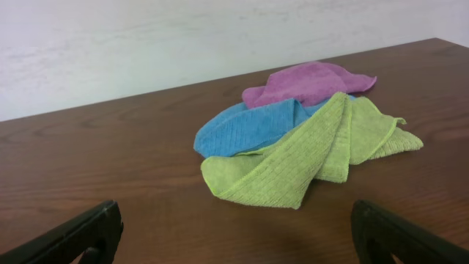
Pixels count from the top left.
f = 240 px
Measured from the camera, the cloth at (308, 81) is 43.2 cm away.
Taken left-right from the claw, the cloth at (308, 81) is located 13.7 cm right.
